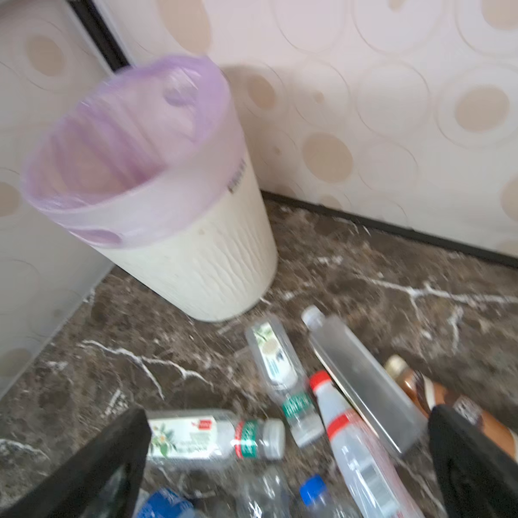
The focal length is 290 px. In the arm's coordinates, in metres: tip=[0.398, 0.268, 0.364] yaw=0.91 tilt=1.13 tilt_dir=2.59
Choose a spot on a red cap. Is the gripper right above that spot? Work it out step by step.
Red cap: at (319, 378)
Spot straight below the gripper: (345, 470)
Error right in the image ~ -0.025 m
Error up in the image ~ 0.099 m
Image right, in the arm's axes = (cos(yaw), sin(yaw)) = (cos(0.91), sin(0.91)) = (0.614, 0.790)
Image up, in the arm's axes = (-sin(yaw), cos(yaw)) = (-0.790, 0.614)
Move = error right * image right + error up * image up = -0.025 * (0.614, 0.790) + 0.099 * (-0.790, 0.614) = (-0.094, 0.041) m
Target = tip + move = (0.398, 0.268) + (-0.094, 0.041) = (0.304, 0.309) m
Length of the move = sqrt((-0.094)**2 + 0.041**2) = 0.103 m
Lined up (within 0.02 m)? 0.103 >= 0.02, so no
